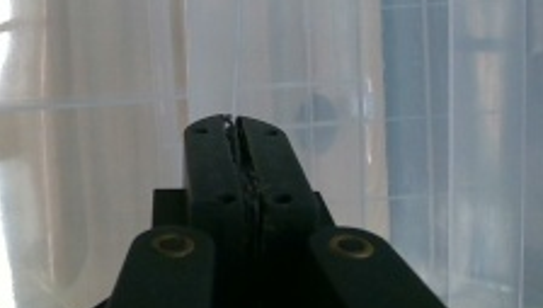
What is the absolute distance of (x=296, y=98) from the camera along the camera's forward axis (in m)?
0.411

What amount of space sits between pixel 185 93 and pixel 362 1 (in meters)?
0.189

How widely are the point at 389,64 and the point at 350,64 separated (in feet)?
0.143

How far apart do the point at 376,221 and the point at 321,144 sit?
9.9 cm

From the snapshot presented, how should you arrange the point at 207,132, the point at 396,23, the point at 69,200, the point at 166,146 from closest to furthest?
the point at 207,132 < the point at 69,200 < the point at 166,146 < the point at 396,23

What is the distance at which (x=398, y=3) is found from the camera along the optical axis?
0.463 meters

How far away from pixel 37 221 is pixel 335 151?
0.247 metres

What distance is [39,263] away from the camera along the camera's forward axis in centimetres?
28.5

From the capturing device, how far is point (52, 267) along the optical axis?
29.0 cm

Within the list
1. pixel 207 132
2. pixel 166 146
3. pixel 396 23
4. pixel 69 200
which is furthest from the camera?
pixel 396 23

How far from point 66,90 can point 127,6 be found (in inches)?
2.57

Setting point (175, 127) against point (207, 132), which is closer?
point (207, 132)

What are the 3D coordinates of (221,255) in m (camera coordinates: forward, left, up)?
(0.083, 0.008, -0.016)

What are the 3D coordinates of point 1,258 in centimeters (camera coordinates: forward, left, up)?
(27.0, 14.7, -5.8)

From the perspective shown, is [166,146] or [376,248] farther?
[166,146]

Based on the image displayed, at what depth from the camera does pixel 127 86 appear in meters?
0.312

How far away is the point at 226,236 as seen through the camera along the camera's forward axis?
0.083m

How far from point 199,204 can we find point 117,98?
0.799 feet

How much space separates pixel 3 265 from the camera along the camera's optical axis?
271 millimetres

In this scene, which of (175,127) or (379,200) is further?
(379,200)

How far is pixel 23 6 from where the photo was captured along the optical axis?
264 millimetres

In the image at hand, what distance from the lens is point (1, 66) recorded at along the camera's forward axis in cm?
26.0

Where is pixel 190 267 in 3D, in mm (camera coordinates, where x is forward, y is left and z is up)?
(68, 11, -15)
